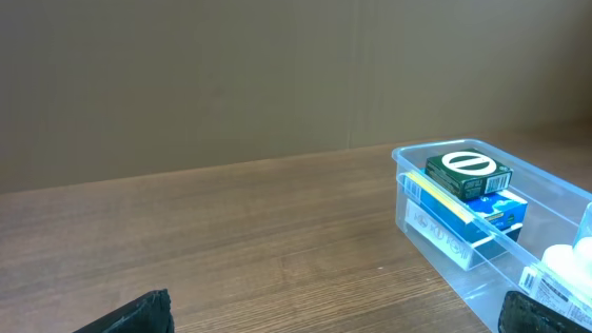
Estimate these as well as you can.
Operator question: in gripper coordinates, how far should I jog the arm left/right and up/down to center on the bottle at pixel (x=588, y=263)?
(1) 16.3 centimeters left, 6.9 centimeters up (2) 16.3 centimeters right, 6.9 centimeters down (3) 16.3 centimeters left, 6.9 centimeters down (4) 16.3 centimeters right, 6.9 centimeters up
2
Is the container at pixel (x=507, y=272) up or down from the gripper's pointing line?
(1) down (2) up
1
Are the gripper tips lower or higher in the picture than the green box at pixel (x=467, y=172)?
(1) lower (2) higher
1
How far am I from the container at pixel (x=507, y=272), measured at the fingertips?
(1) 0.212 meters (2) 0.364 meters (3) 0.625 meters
1
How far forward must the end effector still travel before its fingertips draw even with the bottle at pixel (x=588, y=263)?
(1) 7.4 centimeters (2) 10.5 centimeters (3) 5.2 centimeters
2
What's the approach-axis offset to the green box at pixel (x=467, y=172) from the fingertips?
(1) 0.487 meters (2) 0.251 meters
2
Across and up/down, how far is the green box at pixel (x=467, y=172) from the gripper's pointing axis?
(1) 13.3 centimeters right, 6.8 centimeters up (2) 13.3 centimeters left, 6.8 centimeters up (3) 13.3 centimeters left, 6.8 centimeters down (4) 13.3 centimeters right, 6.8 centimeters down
4
